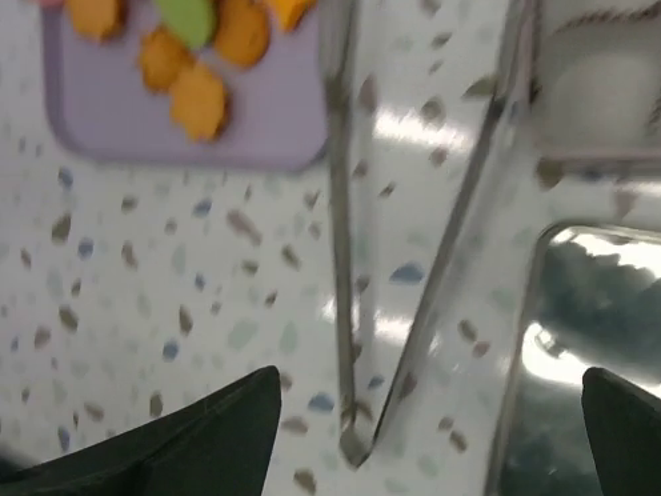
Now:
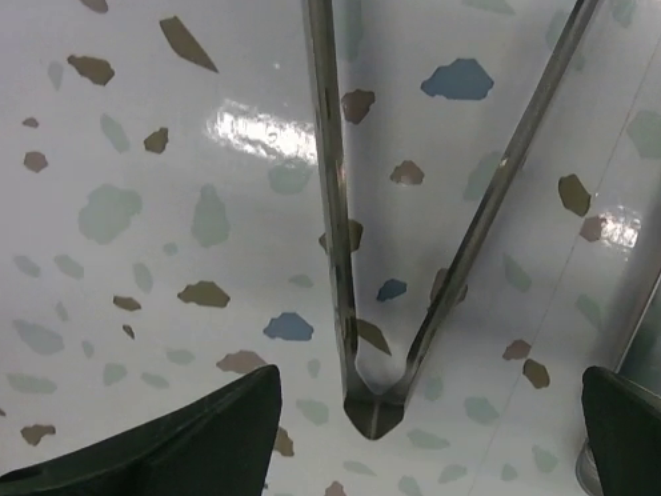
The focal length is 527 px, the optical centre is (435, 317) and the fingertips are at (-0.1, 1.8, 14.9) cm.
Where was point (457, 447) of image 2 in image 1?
[415, 493]
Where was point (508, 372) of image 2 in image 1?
[442, 438]
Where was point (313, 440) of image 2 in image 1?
[328, 483]
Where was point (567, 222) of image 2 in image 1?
[465, 344]
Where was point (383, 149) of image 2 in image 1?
[373, 306]
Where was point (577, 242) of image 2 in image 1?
[472, 357]
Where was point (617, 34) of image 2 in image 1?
[477, 253]
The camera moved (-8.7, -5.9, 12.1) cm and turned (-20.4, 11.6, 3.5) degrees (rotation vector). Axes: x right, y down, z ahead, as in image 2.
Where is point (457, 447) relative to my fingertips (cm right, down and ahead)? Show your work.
Same point in image 1: (415, 493)
Lens distortion: small
With the camera's turn undone = (415, 493) rotated by (20.4, -11.6, -3.5) degrees = (314, 305)
Shift in x = 314 - 457 = -143 px
Pixels from centre = 314 - 435 = -121 px
Depth = (focal length * move right - pixels from centre * move ahead) / shift = (527 * (-8.7) - (-121) * 12.1) / (-143) = (-4584.9 - (-1464.1)) / (-143) = -3120.8 / (-143) = 21.8 cm
Right of the camera = (x - centre x) * depth / focal length = (457 - 435) * 21.8 / 527 = 0.9 cm
Down from the camera = (y - centre y) * depth / focal length = (447 - 317) * 21.8 / 527 = 5.4 cm
Offset = (right, down, depth) - fingertips = (0.9, 5.4, 21.8) - (-0.1, 1.8, 14.9) = (1.0, 3.6, 6.9) cm
Between the fingers? no
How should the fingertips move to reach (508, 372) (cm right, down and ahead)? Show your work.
Same point in image 1: (442, 438)
Lens distortion: small
With the camera's turn undone = (442, 438) rotated by (20.4, -11.6, -3.5) degrees = (335, 250)
Shift in x = 335 - 508 = -173 px
Pixels from centre = 335 - 435 = -100 px
Depth = (focal length * move right - pixels from centre * move ahead) / shift = (527 * (-8.7) - (-100) * 12.1) / (-173) = (-4584.9 - (-1210)) / (-173) = -3374.9 / (-173) = 19.5 cm
Right of the camera = (x - centre x) * depth / focal length = (508 - 435) * 19.5 / 527 = 2.7 cm
Down from the camera = (y - centre y) * depth / focal length = (372 - 317) * 19.5 / 527 = 2.0 cm
Offset = (right, down, depth) - fingertips = (2.7, 2.0, 19.5) - (-0.1, 1.8, 14.9) = (2.8, 0.2, 4.6) cm
Between the fingers? no
